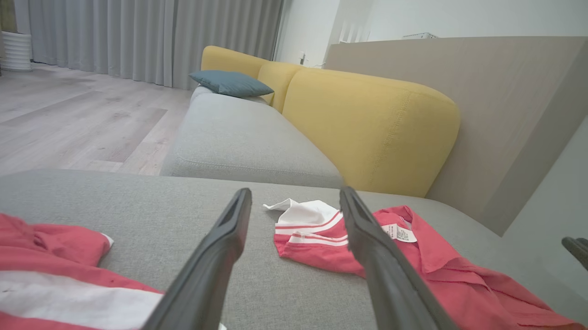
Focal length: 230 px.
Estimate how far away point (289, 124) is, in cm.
120.4
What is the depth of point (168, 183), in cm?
40.2
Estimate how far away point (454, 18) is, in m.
1.093
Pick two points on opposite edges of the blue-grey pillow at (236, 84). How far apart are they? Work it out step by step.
Physical size ≈ 65.5 cm
Opposite edges: (189, 75), (273, 91)
Size in the image = √((273 − 189)² + (91 − 75)²) = 86 px
